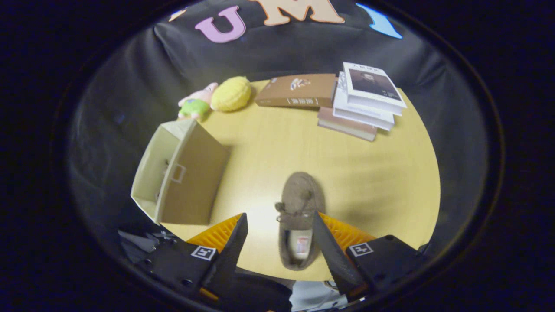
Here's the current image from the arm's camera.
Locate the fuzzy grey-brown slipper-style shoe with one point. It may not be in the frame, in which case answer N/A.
(299, 216)
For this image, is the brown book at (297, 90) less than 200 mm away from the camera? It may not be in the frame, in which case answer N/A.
nope
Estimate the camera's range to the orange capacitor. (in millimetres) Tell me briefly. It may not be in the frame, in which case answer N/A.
N/A
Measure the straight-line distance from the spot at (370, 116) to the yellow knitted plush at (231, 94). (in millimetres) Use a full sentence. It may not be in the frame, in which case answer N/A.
distance from the spot at (370, 116) to the yellow knitted plush at (231, 94) is roughly 443 mm
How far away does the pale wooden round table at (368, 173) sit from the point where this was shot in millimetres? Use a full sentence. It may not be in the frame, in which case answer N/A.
From where the picture was taken, the pale wooden round table at (368, 173) is about 301 mm away.
